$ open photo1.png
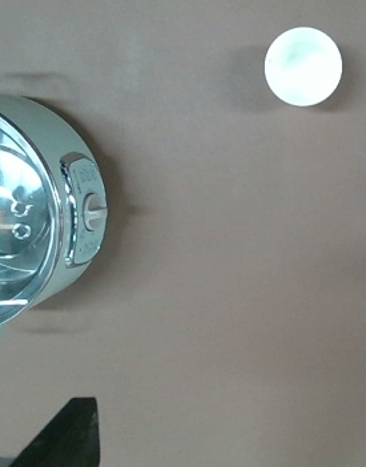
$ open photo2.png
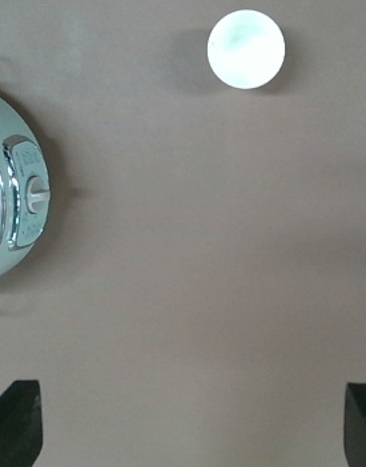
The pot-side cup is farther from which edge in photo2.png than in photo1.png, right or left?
right
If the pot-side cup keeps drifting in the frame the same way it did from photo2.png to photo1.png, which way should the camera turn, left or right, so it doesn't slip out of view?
right
